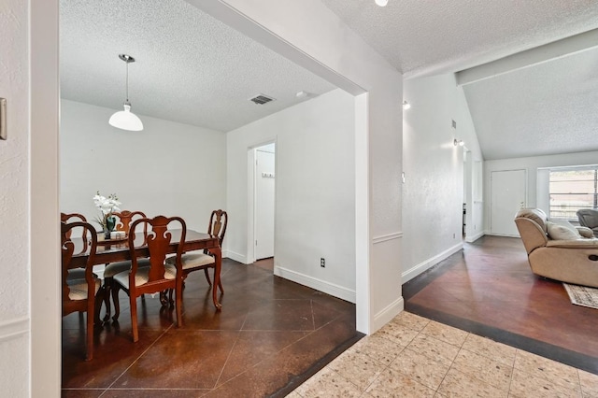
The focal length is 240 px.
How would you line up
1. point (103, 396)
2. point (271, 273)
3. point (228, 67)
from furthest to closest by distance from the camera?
point (271, 273) > point (228, 67) > point (103, 396)

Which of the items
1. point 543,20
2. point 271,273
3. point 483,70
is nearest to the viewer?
point 543,20

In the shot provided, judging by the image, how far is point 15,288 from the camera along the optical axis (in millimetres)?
701

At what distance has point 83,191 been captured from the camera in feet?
11.3

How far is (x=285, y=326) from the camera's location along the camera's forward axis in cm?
228

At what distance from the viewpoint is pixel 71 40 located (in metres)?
2.02

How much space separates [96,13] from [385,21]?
207 cm

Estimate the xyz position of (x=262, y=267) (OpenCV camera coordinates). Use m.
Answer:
(-0.63, 1.17, 4.18)

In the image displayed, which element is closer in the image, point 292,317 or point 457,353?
point 457,353

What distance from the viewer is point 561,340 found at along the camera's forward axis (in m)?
2.03

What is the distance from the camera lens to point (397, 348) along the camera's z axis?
195 centimetres

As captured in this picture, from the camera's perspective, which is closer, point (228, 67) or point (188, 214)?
point (228, 67)

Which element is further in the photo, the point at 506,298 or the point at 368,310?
the point at 506,298

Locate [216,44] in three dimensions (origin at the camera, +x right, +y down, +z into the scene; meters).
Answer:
(-0.71, -1.33, 2.11)

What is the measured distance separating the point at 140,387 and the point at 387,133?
8.94 feet

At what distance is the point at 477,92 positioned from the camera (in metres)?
5.83

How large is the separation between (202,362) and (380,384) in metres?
1.25

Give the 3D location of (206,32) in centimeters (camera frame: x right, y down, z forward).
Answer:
(-73, -133, 195)

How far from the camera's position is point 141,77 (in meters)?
2.66

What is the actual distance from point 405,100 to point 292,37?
2.45 meters

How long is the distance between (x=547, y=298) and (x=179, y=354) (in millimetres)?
3921

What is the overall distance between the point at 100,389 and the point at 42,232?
143cm

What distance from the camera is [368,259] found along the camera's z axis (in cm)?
213
